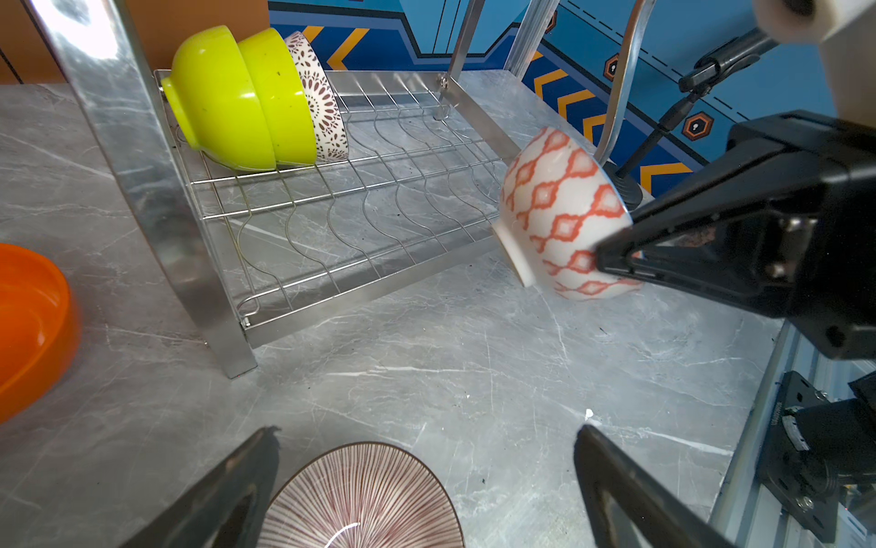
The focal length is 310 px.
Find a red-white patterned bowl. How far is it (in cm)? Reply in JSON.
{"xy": [564, 213], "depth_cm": 16.5}
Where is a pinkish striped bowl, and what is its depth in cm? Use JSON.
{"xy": [364, 498], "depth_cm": 19.7}
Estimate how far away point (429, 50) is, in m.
0.63
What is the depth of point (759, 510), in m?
0.29
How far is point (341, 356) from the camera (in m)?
0.26
